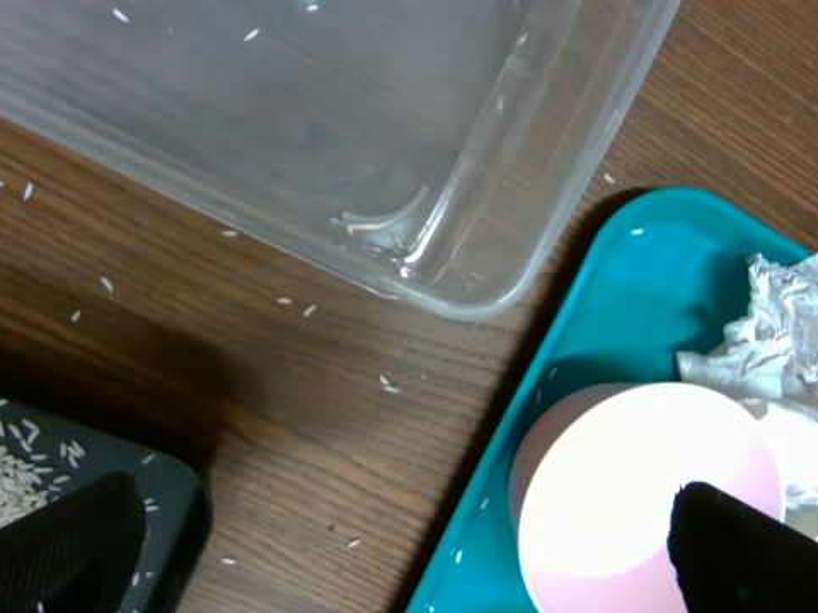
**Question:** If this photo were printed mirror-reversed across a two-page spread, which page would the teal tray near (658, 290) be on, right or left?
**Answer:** left

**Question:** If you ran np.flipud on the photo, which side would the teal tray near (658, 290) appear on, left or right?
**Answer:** right

